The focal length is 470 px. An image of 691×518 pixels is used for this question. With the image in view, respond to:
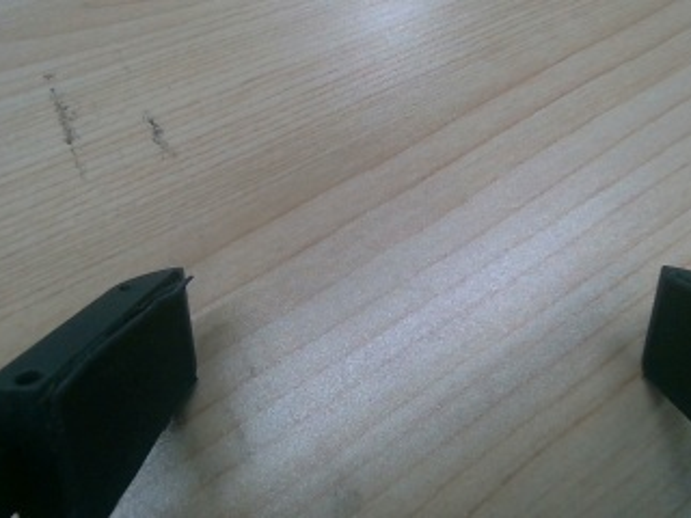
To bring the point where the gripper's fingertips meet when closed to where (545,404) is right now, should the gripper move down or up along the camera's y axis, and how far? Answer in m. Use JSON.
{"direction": "down", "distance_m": 0.022}

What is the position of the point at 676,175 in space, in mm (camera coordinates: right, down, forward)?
(84, -21, 114)

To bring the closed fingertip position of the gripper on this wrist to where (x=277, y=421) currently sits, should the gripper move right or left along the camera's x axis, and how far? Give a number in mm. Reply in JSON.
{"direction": "left", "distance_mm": 29}

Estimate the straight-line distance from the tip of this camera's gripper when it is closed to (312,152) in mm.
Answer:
44

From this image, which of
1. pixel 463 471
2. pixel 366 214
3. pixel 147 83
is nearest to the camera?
pixel 463 471

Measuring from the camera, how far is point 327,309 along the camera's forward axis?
0.103 metres

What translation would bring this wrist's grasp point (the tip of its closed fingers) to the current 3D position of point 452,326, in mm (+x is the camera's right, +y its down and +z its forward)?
(7, 7, -13)

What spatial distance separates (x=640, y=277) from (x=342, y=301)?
6.8 cm

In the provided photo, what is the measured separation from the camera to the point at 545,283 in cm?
10.3

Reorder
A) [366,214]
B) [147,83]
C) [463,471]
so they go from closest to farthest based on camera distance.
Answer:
1. [463,471]
2. [366,214]
3. [147,83]

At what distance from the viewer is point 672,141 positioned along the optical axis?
118 millimetres

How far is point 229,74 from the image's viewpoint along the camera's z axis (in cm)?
13.6

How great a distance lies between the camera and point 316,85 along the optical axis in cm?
13.3

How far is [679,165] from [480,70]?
0.058 metres

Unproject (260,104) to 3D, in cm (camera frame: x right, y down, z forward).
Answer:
(-2.3, -4.3, 13.1)

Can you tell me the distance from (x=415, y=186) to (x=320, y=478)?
69mm

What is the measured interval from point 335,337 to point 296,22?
0.332 ft

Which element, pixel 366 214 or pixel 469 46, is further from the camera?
pixel 469 46

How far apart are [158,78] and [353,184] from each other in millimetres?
68

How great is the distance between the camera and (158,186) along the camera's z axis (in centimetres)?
12.0

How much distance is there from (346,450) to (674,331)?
0.062m

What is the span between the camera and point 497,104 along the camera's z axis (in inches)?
4.99

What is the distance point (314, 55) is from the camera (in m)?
0.138

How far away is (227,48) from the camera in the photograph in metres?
0.141

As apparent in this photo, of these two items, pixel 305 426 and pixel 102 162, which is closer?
pixel 305 426

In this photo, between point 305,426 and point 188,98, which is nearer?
point 305,426

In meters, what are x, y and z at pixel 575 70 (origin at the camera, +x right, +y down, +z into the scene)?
(0.066, -0.054, 0.131)
